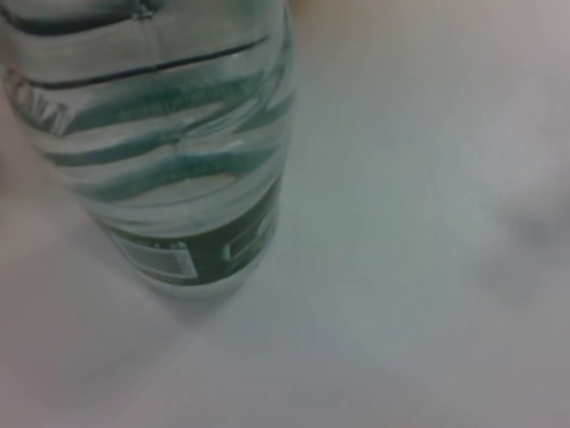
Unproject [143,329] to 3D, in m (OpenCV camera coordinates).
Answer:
(-0.051, 0.043, 0.205)

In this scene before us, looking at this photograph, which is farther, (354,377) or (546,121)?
(546,121)

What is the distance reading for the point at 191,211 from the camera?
0.407 feet

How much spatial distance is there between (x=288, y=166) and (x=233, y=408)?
9.9 cm

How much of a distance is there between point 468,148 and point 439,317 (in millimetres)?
77

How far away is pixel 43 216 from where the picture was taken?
0.217 m

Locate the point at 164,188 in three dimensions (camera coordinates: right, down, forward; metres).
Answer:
(-0.024, -0.006, 0.115)

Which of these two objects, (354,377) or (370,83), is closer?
(354,377)

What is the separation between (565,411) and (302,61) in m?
0.178

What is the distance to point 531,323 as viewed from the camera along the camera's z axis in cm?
21.4

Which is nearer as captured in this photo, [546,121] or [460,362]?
[460,362]

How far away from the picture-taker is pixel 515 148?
0.240m

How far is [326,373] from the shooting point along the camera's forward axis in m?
0.203

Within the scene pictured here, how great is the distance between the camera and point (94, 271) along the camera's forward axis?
0.693ft

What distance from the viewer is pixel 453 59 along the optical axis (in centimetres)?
25.4

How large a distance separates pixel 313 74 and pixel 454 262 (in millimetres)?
103

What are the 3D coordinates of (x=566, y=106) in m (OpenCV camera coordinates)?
(0.130, -0.050, 0.249)

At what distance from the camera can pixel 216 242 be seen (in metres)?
0.145

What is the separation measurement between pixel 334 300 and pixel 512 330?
0.229ft

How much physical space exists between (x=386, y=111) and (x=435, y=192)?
0.043 meters

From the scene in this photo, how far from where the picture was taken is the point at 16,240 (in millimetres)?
213
